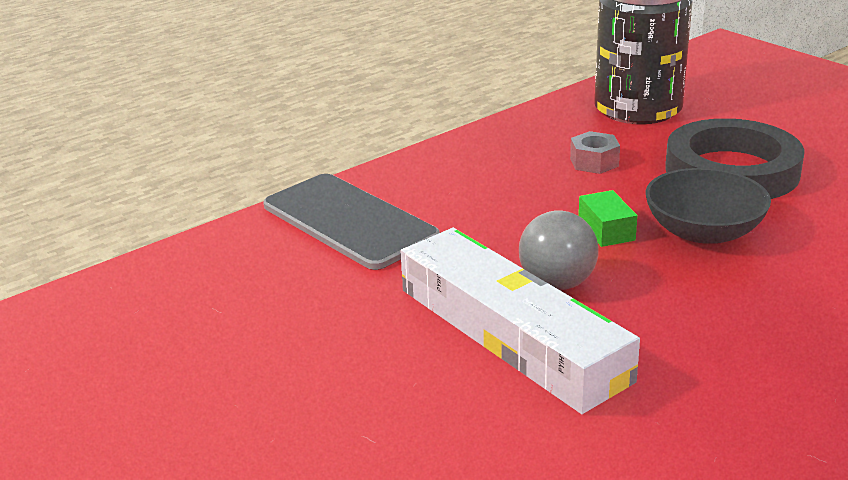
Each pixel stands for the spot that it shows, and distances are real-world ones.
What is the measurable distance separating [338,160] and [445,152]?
155.3 centimetres

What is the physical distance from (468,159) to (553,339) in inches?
13.04

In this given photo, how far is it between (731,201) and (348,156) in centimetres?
173.2

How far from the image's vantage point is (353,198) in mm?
892

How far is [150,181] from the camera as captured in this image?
8.057 ft

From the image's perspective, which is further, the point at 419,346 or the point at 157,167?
the point at 157,167

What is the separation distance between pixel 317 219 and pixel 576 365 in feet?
0.971

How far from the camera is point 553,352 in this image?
2.161ft

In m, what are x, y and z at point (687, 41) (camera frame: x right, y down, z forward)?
(0.242, -0.182, 0.992)

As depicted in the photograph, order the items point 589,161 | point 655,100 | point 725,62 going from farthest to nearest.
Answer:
point 725,62 → point 655,100 → point 589,161

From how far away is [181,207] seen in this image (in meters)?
2.342

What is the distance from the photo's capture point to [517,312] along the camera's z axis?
27.23 inches

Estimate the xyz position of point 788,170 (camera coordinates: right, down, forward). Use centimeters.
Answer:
(29.6, -5.6, 87.6)

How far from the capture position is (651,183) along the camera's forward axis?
2.785 ft

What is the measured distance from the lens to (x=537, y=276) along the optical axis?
2.481 feet

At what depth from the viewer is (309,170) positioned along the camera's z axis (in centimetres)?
247.4

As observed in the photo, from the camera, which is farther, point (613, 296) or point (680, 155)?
point (680, 155)

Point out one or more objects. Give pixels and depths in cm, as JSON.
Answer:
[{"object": "nut", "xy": [595, 152], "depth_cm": 92.3}]
